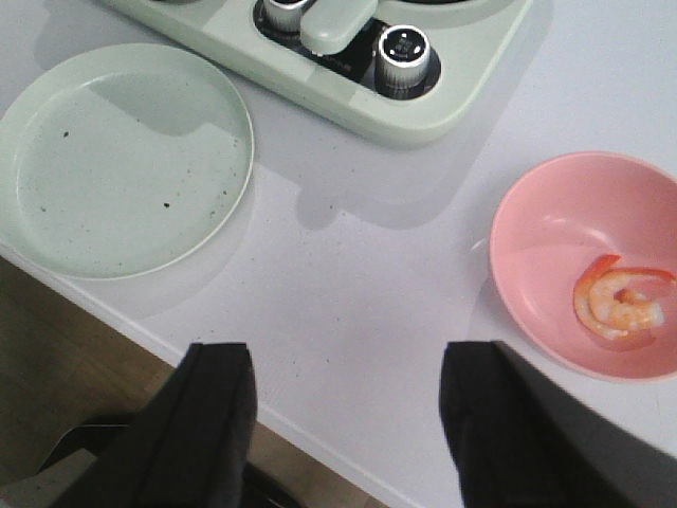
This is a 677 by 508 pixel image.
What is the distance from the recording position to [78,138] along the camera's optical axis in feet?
1.27

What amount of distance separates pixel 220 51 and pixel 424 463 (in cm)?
30.0

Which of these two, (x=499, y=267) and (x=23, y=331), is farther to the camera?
(x=23, y=331)

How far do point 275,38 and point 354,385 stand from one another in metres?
0.23

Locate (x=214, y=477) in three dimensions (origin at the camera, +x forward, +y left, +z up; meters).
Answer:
(0.078, 0.018, -0.035)

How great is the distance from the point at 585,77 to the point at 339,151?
0.20m

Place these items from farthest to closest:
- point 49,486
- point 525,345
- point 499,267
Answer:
point 49,486, point 525,345, point 499,267

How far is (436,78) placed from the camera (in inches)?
13.23

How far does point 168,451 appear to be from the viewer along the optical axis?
8.1 cm

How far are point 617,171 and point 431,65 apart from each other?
0.434ft

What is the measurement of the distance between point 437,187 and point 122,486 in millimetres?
329

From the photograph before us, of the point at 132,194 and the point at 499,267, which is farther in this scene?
the point at 132,194

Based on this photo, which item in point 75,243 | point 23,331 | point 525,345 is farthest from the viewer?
point 23,331

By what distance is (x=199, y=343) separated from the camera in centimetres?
33.5

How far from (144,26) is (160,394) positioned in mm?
413

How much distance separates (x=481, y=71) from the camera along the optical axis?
341 mm

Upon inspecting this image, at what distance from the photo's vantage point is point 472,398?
95mm

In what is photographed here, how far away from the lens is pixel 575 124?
1.296ft

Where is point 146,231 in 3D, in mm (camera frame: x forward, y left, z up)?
(360, 130, 7)

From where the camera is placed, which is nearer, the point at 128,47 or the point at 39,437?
the point at 128,47

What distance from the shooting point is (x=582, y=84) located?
40.8 cm

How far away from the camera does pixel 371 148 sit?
1.273 feet

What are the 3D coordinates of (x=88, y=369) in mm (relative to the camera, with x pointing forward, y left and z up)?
(1141, 536, -278)
